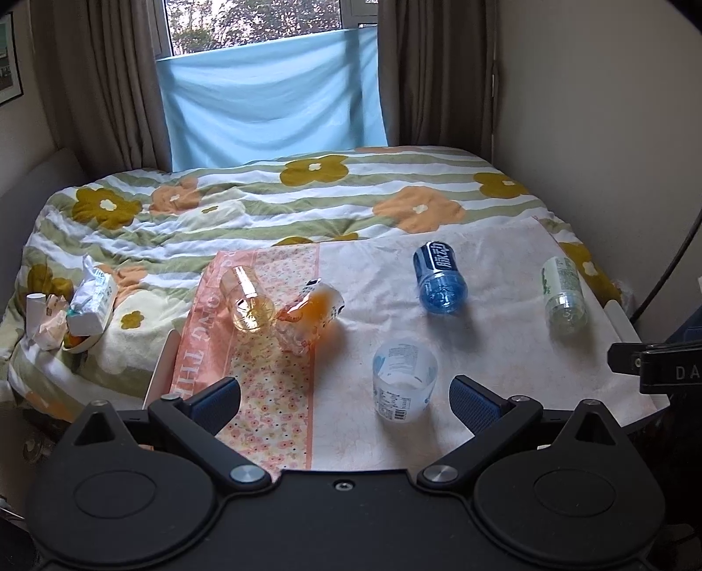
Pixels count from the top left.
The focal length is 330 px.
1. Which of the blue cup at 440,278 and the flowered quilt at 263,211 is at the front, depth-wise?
blue cup
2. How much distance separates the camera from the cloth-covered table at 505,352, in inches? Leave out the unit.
14.9
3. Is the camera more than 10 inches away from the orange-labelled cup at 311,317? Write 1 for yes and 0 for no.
1
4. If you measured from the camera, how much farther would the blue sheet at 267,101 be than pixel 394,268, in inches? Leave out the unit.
33.9
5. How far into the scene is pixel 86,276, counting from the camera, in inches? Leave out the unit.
25.7
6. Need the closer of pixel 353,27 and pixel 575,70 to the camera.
pixel 575,70
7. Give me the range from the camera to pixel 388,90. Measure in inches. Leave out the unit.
51.1
